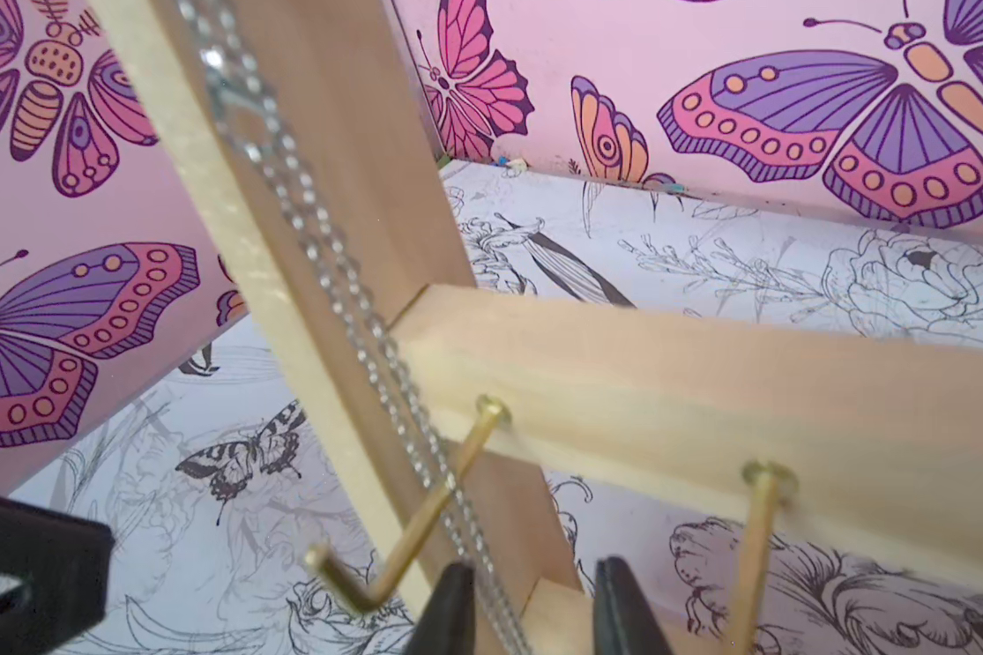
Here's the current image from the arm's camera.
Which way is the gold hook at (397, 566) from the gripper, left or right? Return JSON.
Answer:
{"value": "left"}
